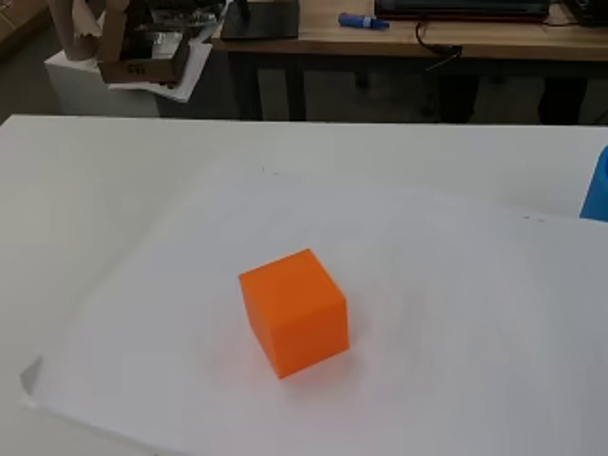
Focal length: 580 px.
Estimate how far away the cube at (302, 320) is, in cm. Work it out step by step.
Actual size: about 5.5 cm
Opposite edges: (276, 260), (320, 361)
Size in the image = sqrt((320 - 276)^2 + (361 - 260)^2) = 110 px
Distance = focal length * actual size / size in the image = 580 * 5.5 / 110 = 29.0 cm
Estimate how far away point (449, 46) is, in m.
1.202
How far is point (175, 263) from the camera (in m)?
0.352
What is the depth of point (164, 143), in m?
0.756
